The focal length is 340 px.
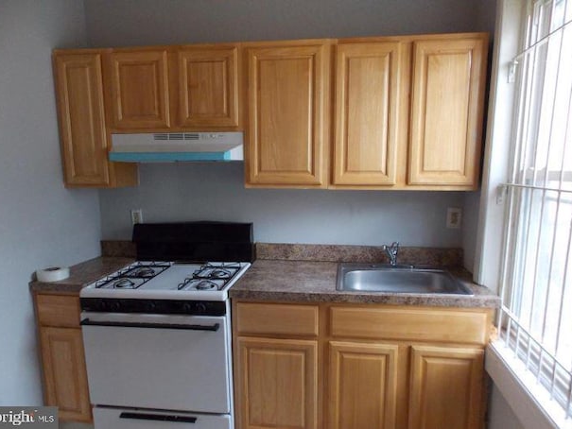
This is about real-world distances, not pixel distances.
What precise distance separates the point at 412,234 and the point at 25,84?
226 centimetres

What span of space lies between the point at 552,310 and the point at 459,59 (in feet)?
3.83

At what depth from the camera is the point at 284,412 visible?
172cm

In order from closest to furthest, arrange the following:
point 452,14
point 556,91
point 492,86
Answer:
1. point 556,91
2. point 492,86
3. point 452,14

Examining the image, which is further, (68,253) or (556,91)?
(68,253)

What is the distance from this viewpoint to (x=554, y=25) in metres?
1.27

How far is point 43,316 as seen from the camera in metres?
1.84

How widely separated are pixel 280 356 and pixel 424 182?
113 centimetres

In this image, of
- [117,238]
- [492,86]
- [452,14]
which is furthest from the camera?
[117,238]

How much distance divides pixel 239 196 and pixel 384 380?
4.32 ft

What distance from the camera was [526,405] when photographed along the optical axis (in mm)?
1207

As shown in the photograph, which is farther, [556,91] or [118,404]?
[118,404]

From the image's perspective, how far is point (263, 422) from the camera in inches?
68.7

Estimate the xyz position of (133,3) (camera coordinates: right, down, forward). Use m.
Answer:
(-0.93, -1.30, 2.12)

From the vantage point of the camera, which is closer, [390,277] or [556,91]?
[556,91]

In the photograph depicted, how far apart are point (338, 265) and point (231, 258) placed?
0.67m

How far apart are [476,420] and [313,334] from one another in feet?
2.78

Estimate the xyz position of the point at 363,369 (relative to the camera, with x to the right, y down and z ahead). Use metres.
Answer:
(0.37, 0.75, 1.64)

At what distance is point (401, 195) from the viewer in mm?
2040

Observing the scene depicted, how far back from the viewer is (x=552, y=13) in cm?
128

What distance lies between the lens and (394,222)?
6.78ft

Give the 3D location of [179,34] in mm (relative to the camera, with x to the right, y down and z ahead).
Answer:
(-653, -1103, 2104)

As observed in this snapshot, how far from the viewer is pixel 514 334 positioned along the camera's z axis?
1.47m
